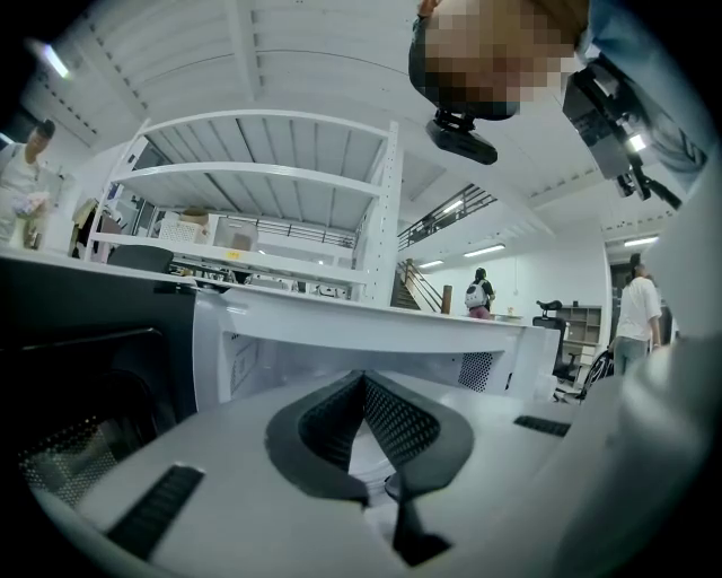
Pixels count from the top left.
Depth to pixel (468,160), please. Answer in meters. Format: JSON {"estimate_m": 1.554}
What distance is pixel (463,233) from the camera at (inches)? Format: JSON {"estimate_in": 139.7}
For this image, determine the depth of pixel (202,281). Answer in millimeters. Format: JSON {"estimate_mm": 87}
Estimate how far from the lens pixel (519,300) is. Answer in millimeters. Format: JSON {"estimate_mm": 2849}
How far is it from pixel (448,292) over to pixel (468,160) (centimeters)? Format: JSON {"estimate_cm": 269.6}
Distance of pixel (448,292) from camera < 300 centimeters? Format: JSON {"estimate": false}
